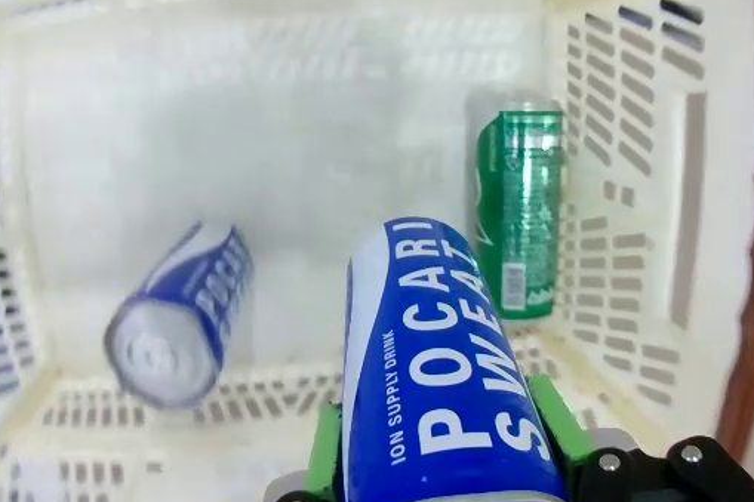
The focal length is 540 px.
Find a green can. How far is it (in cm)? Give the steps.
Pixel: (522, 212)
Endpoints: (474, 208), (560, 208)
Size in the image = 560 - 474 = 86 px
Real size ≈ 5.3 cm
Distance from the camera = focal length × real size / size in the image = 540 × 5.3 / 86 = 33.3 cm
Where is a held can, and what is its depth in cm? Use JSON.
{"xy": [436, 379], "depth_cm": 11.5}
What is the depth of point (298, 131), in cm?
31.7
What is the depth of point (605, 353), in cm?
29.1
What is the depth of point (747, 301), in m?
0.173
